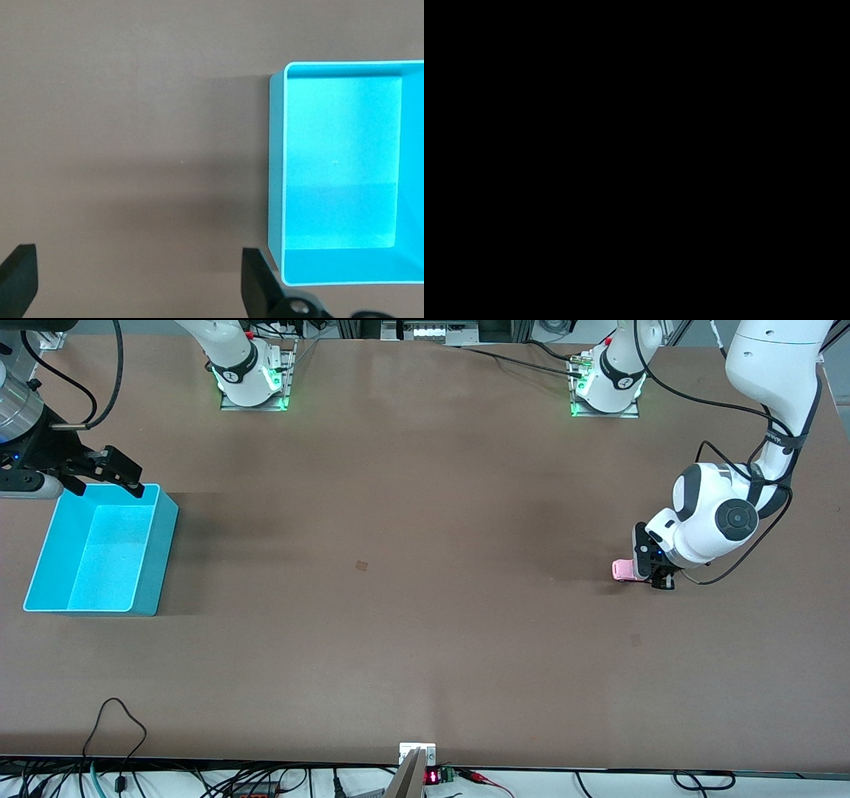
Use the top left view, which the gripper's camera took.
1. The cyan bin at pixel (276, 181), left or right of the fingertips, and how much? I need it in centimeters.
right 18.1 centimeters
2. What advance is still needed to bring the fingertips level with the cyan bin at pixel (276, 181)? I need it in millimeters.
about 355 millimeters
